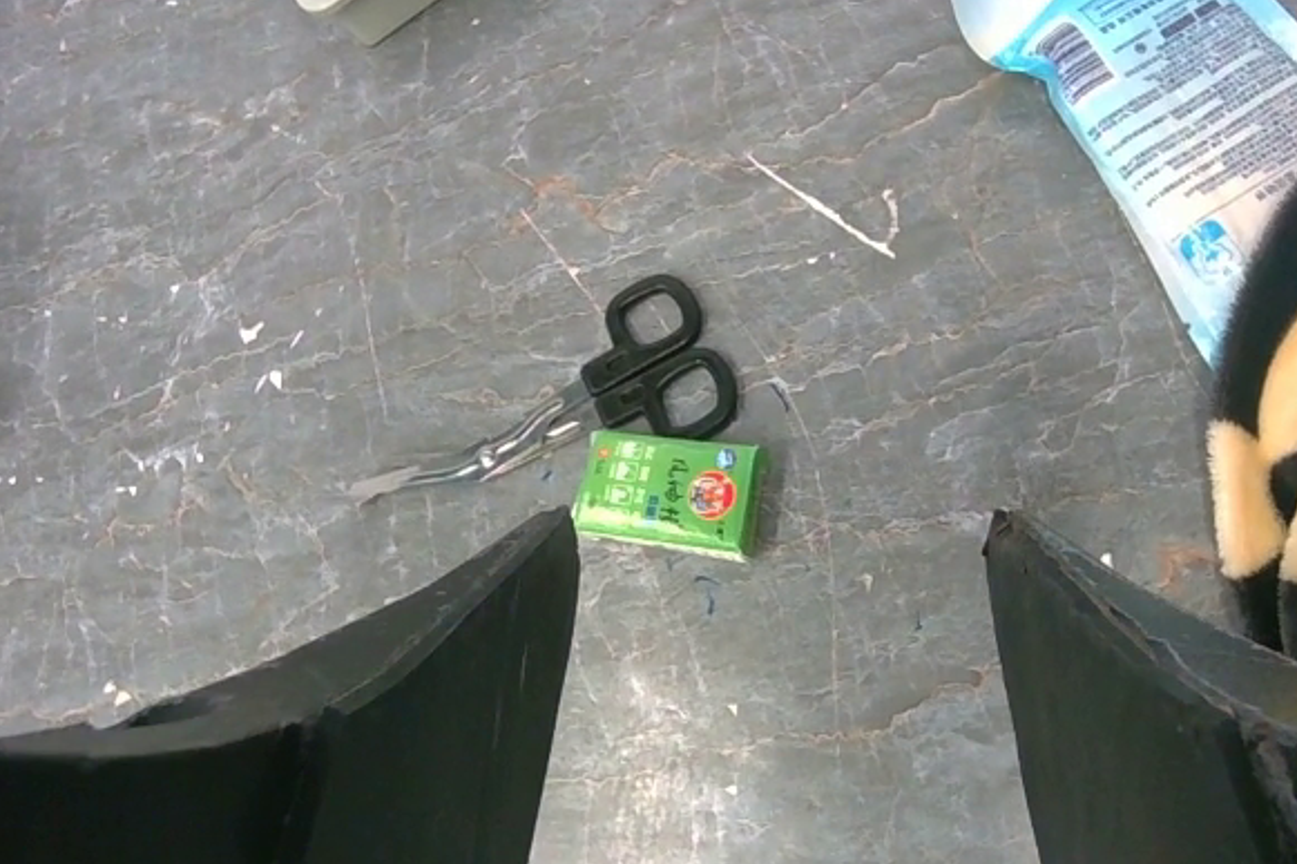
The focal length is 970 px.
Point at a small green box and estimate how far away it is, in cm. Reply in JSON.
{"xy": [666, 494], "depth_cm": 30.4}
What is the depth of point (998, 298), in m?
0.32
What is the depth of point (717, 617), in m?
0.31
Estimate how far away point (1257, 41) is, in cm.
30.4
